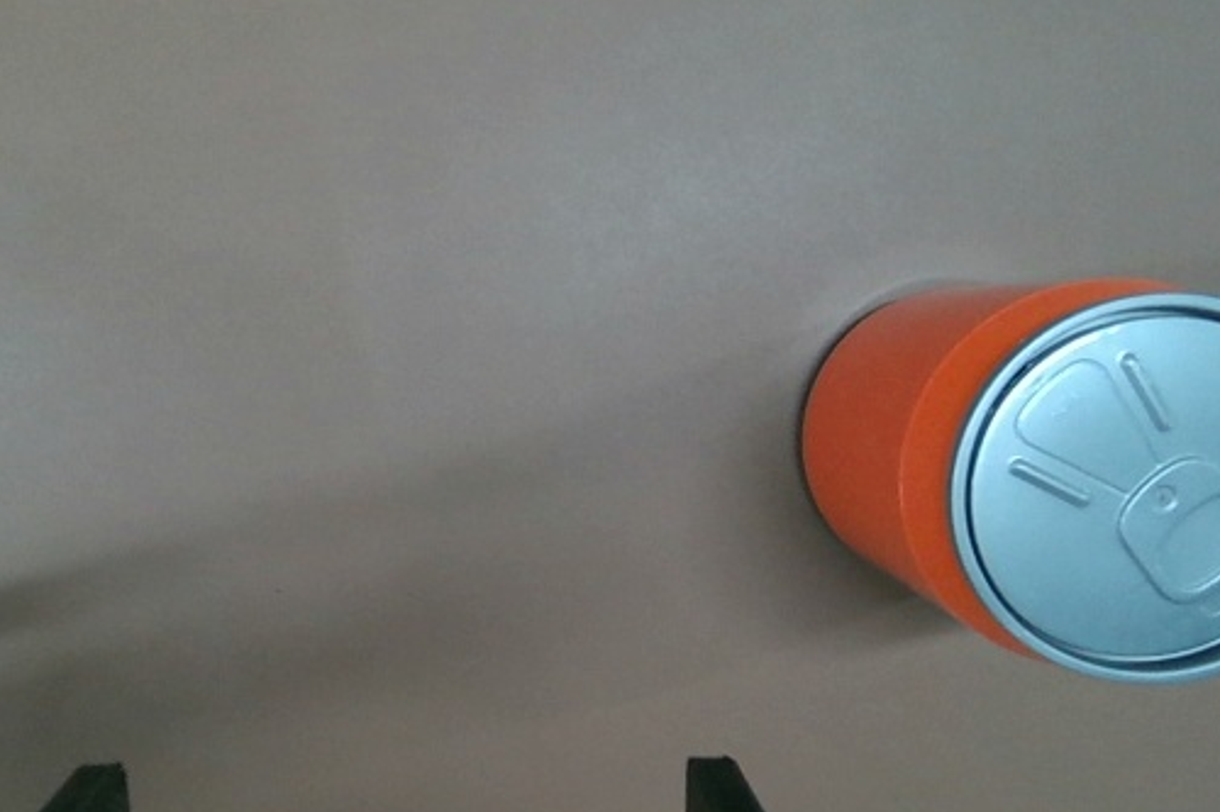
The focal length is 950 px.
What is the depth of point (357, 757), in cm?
64.6
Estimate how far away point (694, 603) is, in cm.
61.7
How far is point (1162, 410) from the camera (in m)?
0.390
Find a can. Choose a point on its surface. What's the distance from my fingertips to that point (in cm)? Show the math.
Where the fingertips would meet: at (409, 774), depth: about 16.4 cm
Can: at (1028, 449), depth: about 39.5 cm
Forward = object depth - fingertip depth = 39.5 - 16.4 = 23.1 cm
Right of the fingertips: about 24.5 cm
Down from the fingertips: about -5.2 cm
Distance = sqrt(forward^2 + right^2 + down^2) = sqrt(23.1^2 + 24.5^2 + (-5.2)^2) = 34.1 cm
